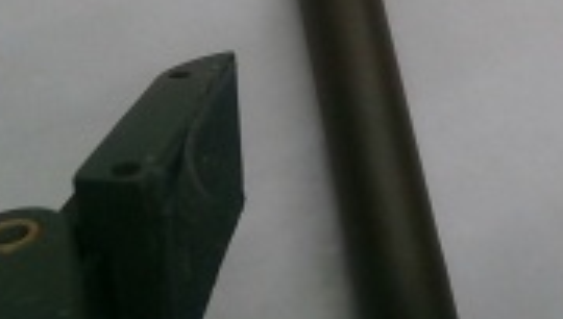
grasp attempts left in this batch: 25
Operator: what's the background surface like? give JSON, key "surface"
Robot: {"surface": "plain pale grey"}
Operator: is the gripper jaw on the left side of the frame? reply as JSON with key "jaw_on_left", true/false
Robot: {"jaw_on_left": true}
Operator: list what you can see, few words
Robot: dark gripper jaw, dark rod or tube
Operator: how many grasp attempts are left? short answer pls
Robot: 25 attempts
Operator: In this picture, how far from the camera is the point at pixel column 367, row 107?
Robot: Estimated at 14.4 cm.
